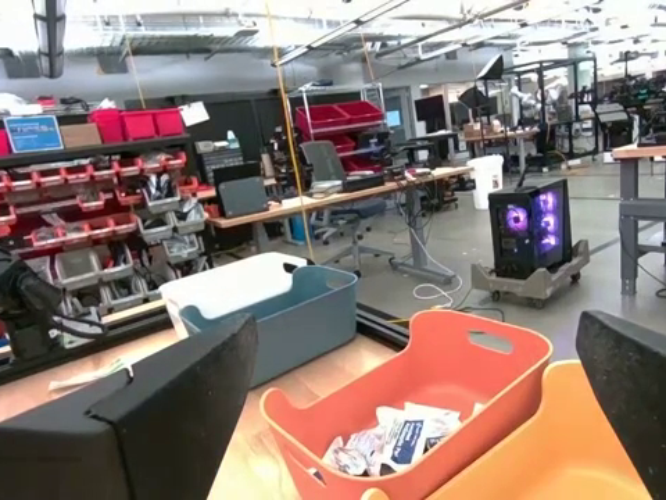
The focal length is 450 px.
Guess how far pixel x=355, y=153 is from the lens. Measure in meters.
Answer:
Approximately 3.781 meters
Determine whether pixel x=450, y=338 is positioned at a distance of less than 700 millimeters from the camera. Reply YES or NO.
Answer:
YES
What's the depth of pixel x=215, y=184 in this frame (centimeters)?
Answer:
Approximately 218.4 centimeters
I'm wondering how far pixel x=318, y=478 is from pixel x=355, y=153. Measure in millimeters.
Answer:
Approximately 3633 millimeters
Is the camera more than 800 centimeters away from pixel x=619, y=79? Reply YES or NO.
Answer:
NO
